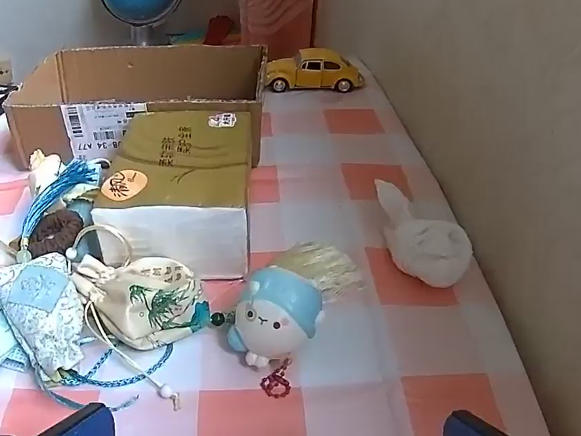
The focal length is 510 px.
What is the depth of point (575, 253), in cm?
25.6
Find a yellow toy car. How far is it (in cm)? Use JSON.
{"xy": [319, 67], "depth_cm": 54.3}
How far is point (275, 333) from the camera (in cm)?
26.6
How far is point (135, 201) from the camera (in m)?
0.296
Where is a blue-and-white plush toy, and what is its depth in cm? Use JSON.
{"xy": [284, 297], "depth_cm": 26.7}
